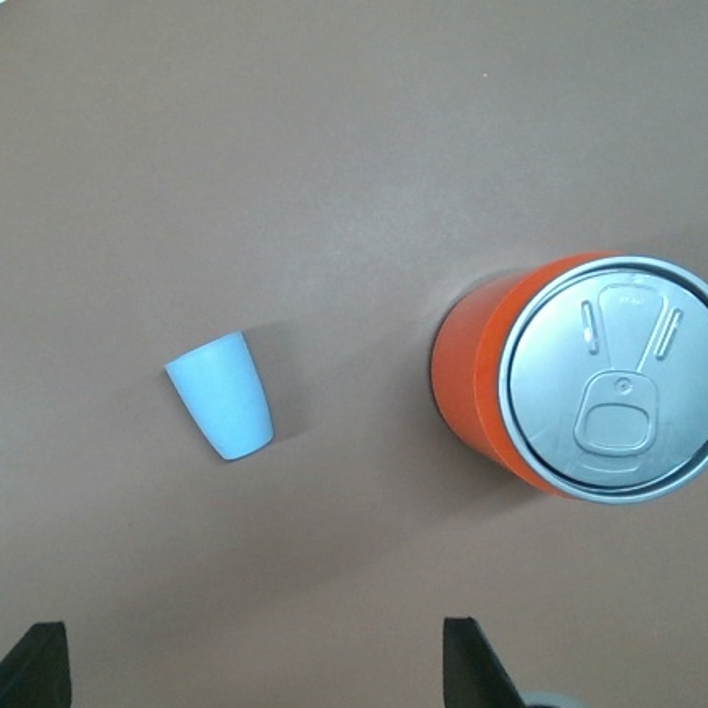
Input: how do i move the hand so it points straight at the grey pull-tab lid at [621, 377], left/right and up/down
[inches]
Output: 8.9 inches to the right, 1.7 inches up
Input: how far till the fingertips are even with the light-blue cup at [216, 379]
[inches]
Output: Approximately 16.1 inches
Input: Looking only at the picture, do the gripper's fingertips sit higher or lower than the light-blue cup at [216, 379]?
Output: Lower
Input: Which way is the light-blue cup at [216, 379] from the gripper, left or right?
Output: Left
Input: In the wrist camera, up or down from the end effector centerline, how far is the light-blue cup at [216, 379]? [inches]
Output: 1.1 inches up
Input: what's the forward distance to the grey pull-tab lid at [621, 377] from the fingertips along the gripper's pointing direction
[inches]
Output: Approximately 10.2 inches
